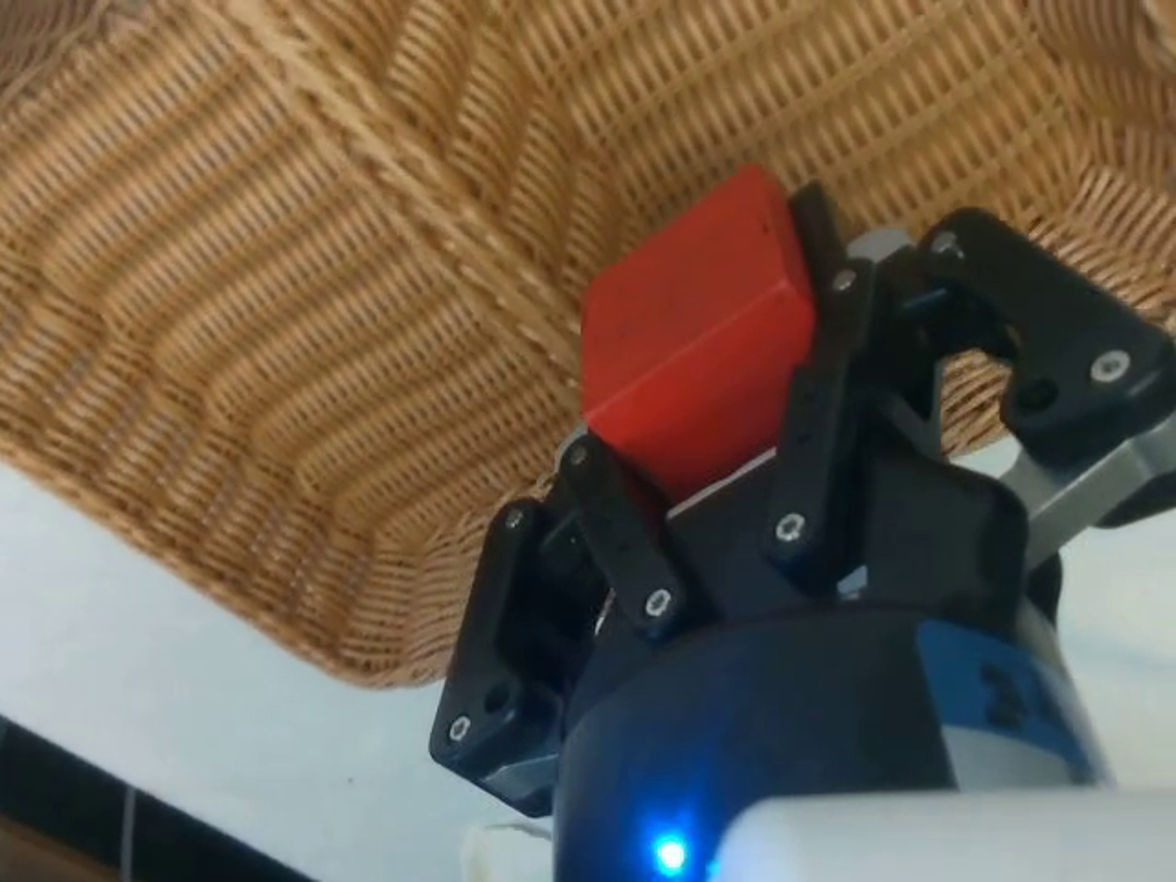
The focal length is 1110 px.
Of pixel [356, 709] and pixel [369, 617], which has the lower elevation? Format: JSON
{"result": "pixel [356, 709]"}
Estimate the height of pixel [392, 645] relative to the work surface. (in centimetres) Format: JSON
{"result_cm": 4.9}
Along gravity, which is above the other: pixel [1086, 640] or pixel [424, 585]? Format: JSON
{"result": "pixel [424, 585]"}
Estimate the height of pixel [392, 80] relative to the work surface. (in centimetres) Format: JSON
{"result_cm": 5.4}
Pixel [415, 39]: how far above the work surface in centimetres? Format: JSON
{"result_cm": 3.8}
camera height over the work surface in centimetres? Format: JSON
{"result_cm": 32.5}
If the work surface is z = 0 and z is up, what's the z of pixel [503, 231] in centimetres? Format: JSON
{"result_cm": 6.1}
